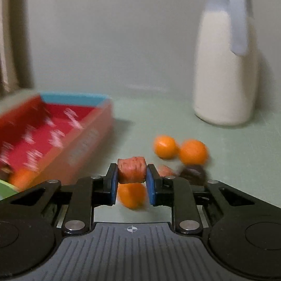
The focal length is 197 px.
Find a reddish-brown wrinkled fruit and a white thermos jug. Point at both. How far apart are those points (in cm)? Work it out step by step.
Reddish-brown wrinkled fruit: pixel (132, 169), depth ≈ 12.5 cm
White thermos jug: pixel (224, 67), depth ≈ 29.9 cm
Difference in the image plane ≈ 20.0 cm
Depth difference = 29.9 − 12.5 = 17.4 cm
Total distance = √(difference in the image plane² + depth difference²) = √(20.0² + 17.4²) = 26.5 cm
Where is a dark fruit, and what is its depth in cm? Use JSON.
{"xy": [194, 174], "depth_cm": 19.3}
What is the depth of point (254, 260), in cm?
3.5
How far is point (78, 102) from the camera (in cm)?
36.2
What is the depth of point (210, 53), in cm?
30.9
